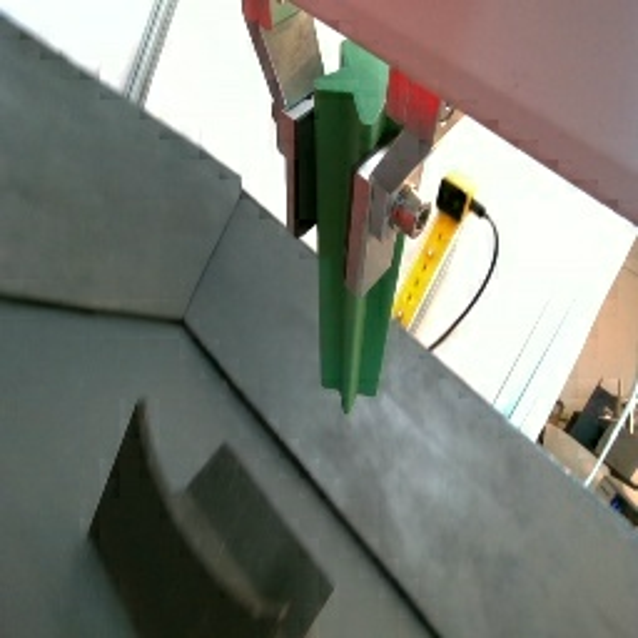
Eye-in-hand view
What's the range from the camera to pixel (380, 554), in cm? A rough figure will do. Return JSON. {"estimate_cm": 38}
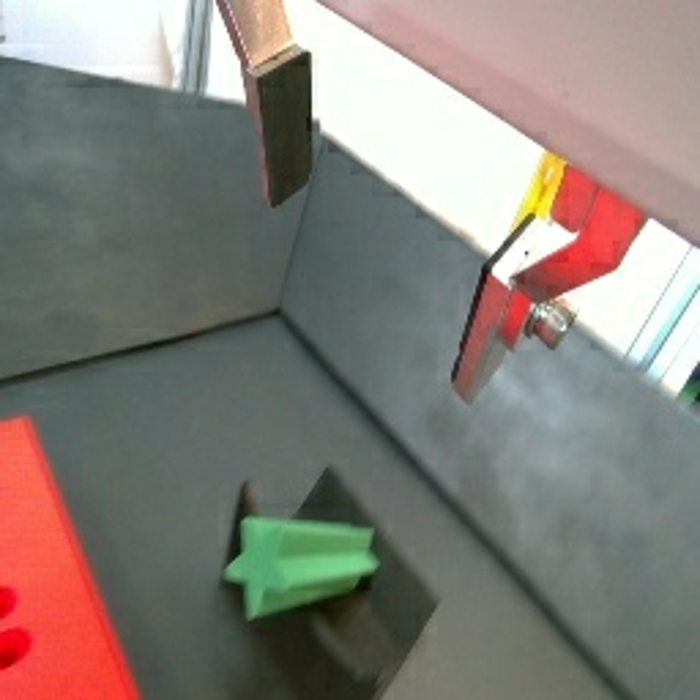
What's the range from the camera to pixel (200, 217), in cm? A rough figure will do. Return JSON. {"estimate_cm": 49}
